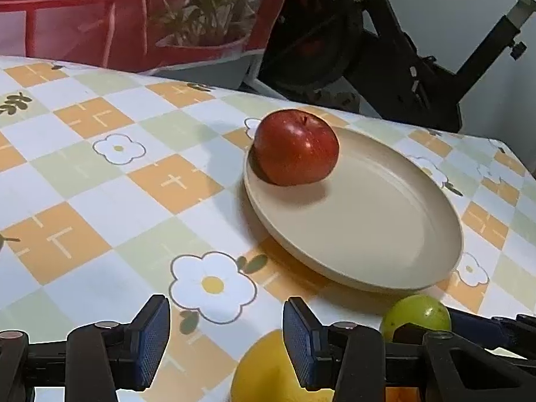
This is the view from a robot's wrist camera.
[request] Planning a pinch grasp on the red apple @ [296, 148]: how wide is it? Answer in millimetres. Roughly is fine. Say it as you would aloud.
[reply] sixty-eight millimetres
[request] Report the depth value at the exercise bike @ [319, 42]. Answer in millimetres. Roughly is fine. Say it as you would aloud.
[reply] one thousand three hundred seven millimetres
